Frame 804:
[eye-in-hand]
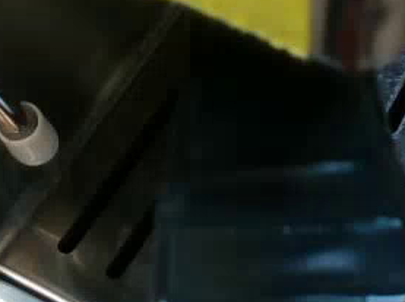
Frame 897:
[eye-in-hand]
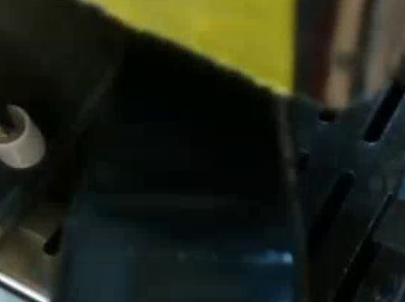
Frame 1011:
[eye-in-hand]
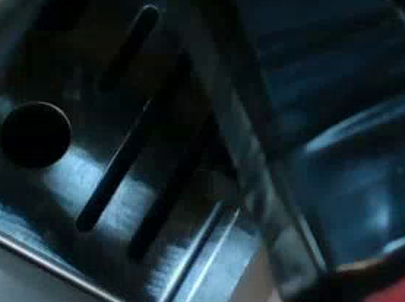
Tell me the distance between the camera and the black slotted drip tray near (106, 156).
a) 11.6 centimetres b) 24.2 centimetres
b
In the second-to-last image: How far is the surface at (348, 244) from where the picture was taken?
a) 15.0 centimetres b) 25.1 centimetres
b
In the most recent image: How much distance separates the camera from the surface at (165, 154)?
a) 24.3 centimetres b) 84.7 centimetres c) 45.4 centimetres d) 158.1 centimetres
a
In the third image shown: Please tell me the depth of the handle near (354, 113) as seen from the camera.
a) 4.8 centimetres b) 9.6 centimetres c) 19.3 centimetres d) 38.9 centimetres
b
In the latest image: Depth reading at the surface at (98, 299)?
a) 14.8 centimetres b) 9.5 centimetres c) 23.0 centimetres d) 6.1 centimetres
c
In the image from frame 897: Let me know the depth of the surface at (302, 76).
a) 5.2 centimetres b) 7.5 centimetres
b
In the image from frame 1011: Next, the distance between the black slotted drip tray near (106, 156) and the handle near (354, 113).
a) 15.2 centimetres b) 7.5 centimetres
a
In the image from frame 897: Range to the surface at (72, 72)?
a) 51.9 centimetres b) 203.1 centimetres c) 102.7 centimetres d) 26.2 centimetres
d
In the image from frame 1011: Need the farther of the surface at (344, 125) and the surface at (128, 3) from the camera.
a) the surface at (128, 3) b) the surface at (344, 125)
a
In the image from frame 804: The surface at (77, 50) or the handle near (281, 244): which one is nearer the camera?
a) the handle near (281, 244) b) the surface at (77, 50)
a
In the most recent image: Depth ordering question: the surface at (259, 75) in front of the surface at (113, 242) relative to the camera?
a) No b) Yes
b
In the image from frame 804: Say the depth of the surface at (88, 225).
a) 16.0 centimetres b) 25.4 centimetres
b
